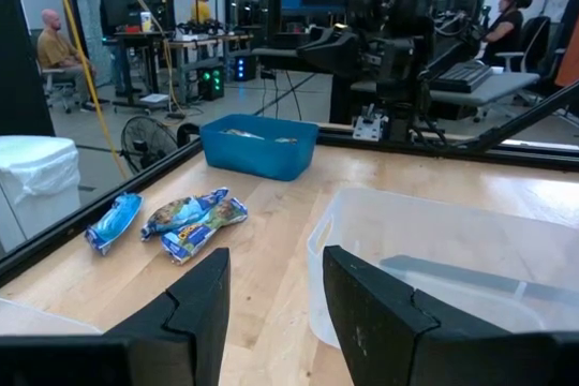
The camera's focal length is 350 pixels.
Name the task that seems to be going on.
Sorting wrapped snacks into bins.
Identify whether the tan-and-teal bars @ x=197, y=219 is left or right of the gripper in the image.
left
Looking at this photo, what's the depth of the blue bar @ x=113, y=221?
about 41.2 cm
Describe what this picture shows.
Black gripper fingers reach over a wooden table holding shiny wrapped packages, a teal bin and a clear plastic bin, with people and equipment in the room behind.
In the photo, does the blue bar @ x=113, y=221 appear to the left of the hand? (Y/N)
Y
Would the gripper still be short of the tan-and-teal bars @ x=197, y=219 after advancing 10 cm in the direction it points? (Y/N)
Y
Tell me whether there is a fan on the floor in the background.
Yes, a fan stands on the floor in the background.
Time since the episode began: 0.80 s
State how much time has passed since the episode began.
0.80 s have passed since the episode began.
